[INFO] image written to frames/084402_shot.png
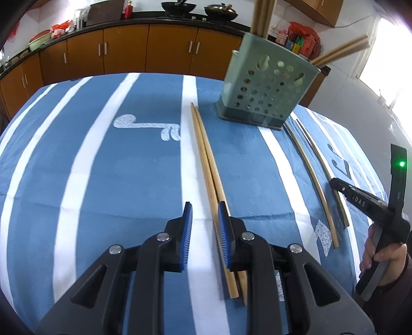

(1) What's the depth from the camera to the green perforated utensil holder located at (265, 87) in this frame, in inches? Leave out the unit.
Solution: 8
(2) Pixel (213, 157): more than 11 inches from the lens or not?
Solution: no
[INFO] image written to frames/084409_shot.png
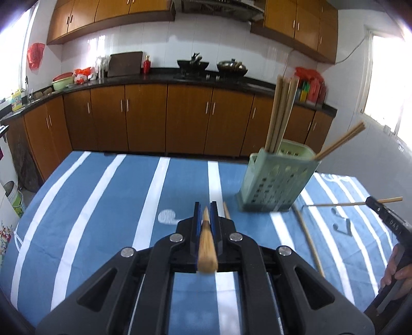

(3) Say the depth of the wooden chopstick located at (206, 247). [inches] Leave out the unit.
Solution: 3
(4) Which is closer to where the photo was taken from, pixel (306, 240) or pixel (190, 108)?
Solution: pixel (306, 240)
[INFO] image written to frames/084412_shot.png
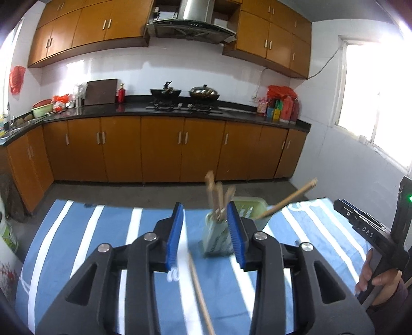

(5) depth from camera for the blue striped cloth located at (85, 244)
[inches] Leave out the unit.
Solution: 11
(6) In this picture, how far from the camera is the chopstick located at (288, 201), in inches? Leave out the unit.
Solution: 11
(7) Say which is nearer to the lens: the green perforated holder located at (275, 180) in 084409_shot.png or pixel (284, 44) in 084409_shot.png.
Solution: green perforated holder located at (275, 180) in 084409_shot.png
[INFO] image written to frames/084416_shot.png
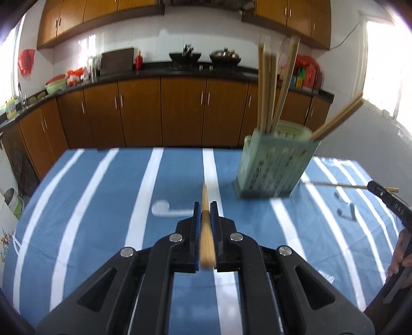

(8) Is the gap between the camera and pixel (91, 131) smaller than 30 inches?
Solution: no
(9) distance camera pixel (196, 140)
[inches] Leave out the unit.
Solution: 60
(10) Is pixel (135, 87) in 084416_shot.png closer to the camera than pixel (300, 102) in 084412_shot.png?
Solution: yes
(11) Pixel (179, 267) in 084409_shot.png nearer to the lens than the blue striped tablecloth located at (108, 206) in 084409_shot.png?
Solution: yes
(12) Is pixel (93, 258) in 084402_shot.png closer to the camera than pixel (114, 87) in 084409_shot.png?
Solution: yes
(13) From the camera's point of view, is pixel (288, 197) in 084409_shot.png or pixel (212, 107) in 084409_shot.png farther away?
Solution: pixel (212, 107) in 084409_shot.png
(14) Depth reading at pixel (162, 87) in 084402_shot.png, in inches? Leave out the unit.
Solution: 11
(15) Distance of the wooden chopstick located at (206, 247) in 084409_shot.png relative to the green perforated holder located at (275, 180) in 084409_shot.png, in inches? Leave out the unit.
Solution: 9
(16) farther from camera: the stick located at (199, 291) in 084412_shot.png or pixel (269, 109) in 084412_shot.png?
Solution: pixel (269, 109) in 084412_shot.png
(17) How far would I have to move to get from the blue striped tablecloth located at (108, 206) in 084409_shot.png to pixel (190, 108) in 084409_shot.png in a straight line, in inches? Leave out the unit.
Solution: 47
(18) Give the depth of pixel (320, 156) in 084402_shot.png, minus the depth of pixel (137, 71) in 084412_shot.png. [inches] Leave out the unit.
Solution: -46
